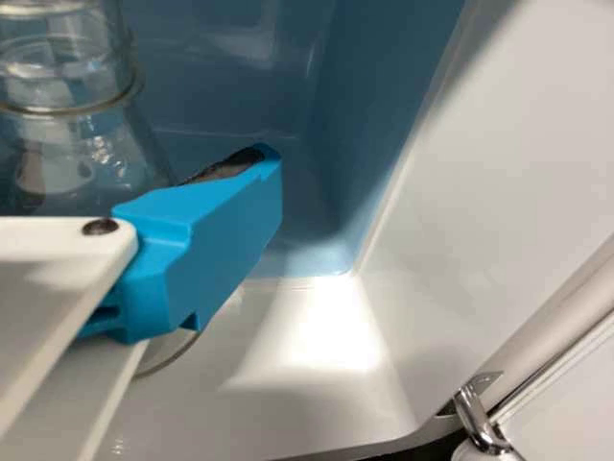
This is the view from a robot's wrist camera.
estimated depth of pixel (612, 349): 10.8 centimetres
nearer the camera, pixel (486, 429) or pixel (380, 33): Pixel (486, 429)
nearest pick (pixel (577, 17), pixel (366, 62)): Pixel (577, 17)
